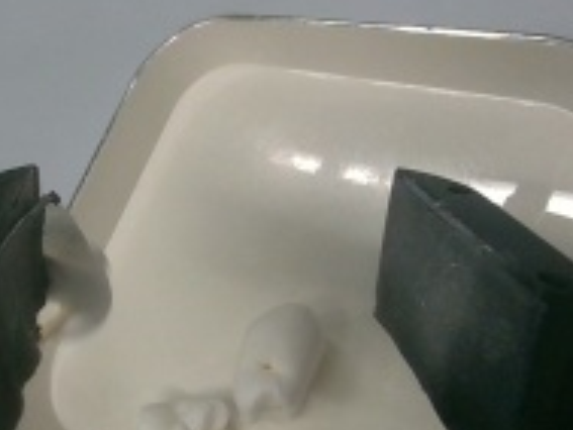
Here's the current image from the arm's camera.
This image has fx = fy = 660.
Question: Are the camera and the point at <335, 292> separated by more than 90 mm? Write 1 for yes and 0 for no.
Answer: 1

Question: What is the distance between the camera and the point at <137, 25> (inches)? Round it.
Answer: 10 in

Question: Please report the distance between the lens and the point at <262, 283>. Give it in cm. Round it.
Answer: 19 cm

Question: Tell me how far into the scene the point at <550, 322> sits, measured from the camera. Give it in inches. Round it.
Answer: 3 in

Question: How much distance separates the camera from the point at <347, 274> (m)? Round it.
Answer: 0.18 m

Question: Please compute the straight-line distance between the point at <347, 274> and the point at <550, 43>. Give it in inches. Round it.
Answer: 3 in

